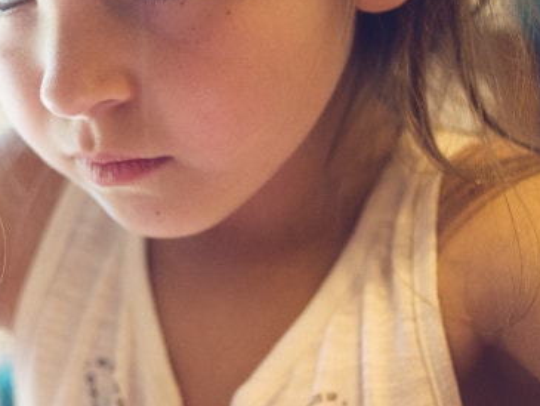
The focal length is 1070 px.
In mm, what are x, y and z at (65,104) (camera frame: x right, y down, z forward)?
(-91, -44, 473)

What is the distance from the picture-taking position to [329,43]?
1.80 ft

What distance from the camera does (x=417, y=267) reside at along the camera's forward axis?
0.60 metres

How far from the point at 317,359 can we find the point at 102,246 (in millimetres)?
171

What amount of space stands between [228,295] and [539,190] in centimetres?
20

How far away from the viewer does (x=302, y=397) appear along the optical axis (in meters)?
0.62

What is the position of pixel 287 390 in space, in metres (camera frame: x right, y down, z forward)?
(0.01, 0.11, 0.62)

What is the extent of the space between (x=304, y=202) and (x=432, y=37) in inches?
5.0

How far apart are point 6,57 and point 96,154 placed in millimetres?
70

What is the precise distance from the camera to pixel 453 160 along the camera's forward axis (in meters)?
0.64

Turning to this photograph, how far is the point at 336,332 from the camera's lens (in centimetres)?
62

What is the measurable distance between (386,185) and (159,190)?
175 mm

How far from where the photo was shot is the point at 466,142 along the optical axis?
65 cm

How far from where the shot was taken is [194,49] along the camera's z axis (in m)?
0.49

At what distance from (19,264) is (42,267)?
30mm

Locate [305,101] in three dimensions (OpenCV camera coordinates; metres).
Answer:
(0.02, -0.05, 0.55)

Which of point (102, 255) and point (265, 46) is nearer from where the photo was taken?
point (265, 46)

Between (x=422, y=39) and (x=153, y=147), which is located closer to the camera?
(x=153, y=147)

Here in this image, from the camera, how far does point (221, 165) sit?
527mm

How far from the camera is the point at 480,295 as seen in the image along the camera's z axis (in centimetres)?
59
